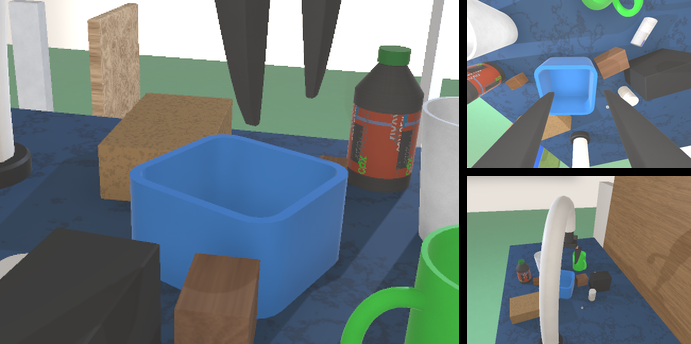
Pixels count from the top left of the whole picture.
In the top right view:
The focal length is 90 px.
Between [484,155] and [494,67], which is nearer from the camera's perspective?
[484,155]

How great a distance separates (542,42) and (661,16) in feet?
0.88

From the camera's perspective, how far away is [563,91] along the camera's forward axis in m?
0.28

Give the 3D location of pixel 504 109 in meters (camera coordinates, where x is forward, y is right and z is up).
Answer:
(0.315, -0.265, -0.089)

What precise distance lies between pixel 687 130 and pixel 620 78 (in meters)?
0.43

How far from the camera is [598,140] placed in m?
0.42

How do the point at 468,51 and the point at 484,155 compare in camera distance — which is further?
the point at 468,51

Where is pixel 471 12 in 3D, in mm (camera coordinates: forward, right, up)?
(105, -127, 84)

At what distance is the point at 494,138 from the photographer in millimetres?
1987

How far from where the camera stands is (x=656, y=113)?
0.33 meters

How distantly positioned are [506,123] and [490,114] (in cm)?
32.0

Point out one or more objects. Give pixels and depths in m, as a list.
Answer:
- bin (568, 84): 0.266 m
- cup (487, 29): 0.124 m
- battery (643, 31): 0.183 m
- cylinder (628, 95): 0.235 m
- block (611, 62): 0.186 m

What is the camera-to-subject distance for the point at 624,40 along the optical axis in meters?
0.21

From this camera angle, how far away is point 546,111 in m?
0.09

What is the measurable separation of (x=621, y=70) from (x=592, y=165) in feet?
2.09

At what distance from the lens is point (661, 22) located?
0.644 feet

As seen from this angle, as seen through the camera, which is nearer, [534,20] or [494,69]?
[534,20]

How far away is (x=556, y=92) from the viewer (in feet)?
0.92
